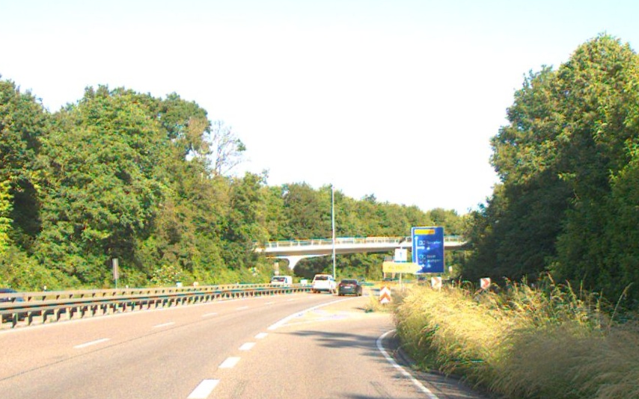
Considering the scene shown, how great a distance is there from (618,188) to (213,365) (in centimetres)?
949

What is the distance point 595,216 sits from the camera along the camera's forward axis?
94.2 feet

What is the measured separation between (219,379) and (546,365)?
317 inches

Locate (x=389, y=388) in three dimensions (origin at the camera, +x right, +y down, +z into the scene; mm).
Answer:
(1011, 2617, 17354)

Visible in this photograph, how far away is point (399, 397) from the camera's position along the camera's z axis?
636 inches

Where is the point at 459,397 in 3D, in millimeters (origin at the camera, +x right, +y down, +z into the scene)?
(1892, 2557, 16224)

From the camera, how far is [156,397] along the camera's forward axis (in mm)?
15576

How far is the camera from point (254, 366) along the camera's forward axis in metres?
21.9

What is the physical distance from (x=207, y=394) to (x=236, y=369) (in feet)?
15.4

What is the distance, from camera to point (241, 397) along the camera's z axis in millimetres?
15856

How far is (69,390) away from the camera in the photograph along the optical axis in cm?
1638

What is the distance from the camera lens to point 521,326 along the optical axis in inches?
553

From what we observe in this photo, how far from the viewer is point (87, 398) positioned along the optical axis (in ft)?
50.3

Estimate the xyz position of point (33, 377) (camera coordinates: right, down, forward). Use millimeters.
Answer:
(-4406, 2616, 18412)

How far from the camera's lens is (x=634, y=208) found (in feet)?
73.2
